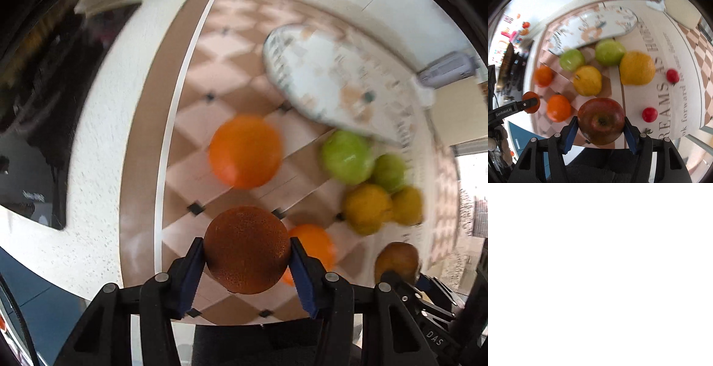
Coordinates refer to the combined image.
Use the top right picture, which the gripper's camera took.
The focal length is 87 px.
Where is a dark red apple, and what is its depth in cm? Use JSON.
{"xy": [601, 111], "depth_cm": 9.1}
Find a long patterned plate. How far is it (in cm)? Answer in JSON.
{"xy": [593, 28], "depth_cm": 18.7}
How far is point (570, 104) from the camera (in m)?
0.194
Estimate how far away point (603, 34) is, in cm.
17.4
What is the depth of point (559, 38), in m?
0.220
